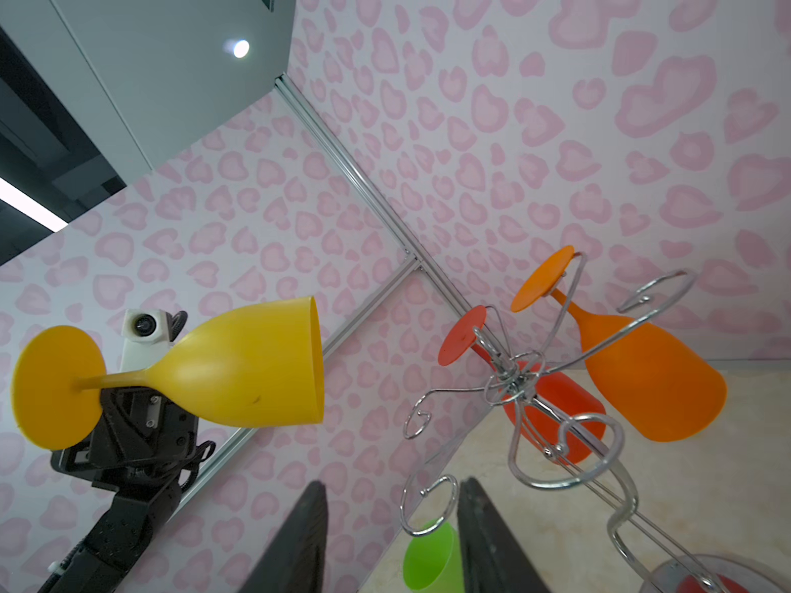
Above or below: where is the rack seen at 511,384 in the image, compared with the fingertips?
above

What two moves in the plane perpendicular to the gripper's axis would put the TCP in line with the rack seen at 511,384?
9.7 centimetres right / 8.1 centimetres down

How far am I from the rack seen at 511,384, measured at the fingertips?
19.2 centimetres

